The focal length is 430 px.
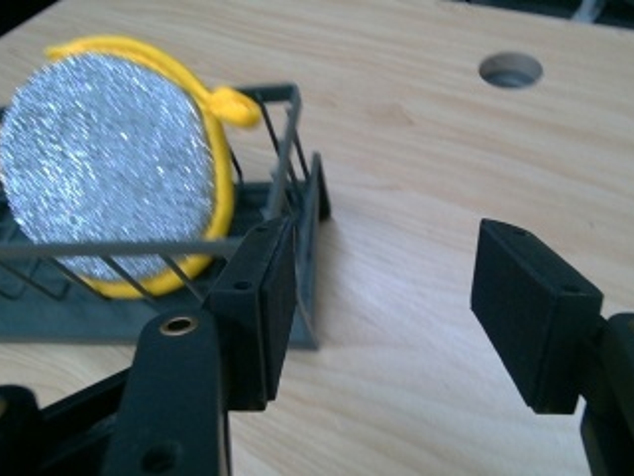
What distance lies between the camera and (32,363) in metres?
0.264

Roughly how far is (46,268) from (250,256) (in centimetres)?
24.9

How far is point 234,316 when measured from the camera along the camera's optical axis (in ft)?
0.247

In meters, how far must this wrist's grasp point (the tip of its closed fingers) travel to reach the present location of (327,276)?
0.151

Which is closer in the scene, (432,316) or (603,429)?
(603,429)

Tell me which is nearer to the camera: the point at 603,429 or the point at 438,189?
the point at 603,429

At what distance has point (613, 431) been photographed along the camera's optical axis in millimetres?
63

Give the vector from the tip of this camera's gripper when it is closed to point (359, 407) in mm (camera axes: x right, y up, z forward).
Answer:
(4, -78, 103)

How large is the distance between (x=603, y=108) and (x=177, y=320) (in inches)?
13.51

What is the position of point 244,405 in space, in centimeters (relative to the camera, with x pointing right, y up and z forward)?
(-1.3, -3.0, 7.9)

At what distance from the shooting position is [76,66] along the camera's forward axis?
21.3 centimetres

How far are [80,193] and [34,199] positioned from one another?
26mm

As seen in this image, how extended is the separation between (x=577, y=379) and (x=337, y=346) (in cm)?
16.9

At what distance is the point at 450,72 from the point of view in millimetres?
350

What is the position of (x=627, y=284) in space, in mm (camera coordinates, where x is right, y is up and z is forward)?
(171, -26, 224)

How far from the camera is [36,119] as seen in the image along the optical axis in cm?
22.2

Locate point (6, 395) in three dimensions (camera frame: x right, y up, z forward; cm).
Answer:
(-4.2, -2.2, 6.2)

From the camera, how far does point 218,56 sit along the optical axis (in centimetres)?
42.2

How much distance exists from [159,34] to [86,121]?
0.983 feet

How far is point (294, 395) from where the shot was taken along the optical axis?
22.4 cm

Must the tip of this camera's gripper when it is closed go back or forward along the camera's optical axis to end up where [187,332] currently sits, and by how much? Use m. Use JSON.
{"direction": "back", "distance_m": 0.042}

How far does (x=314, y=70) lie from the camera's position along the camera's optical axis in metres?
0.383

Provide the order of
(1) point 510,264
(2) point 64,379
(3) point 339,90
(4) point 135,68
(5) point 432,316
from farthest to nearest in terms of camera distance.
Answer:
(3) point 339,90 > (2) point 64,379 > (5) point 432,316 > (4) point 135,68 > (1) point 510,264

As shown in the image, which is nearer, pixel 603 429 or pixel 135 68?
pixel 603 429

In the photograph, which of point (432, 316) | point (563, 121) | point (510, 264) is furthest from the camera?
point (563, 121)

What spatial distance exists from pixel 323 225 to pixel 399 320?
83mm

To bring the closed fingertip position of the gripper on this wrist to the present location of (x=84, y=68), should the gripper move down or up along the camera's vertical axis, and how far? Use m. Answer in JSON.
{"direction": "up", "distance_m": 0.087}
